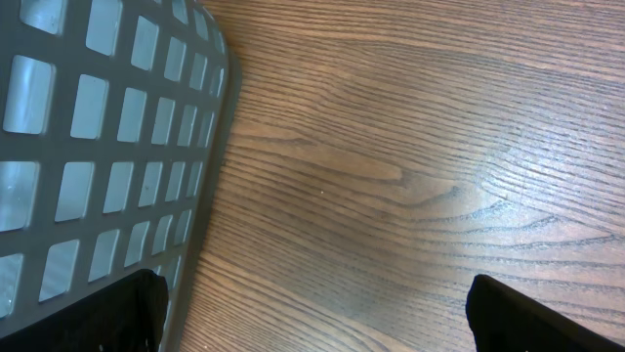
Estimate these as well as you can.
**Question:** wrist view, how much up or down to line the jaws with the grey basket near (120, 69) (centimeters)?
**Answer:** 5.3 up

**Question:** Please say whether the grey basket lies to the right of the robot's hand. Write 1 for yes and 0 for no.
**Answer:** 0

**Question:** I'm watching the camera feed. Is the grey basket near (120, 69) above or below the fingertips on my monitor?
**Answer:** above

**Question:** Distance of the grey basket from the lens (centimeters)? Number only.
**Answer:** 13.9

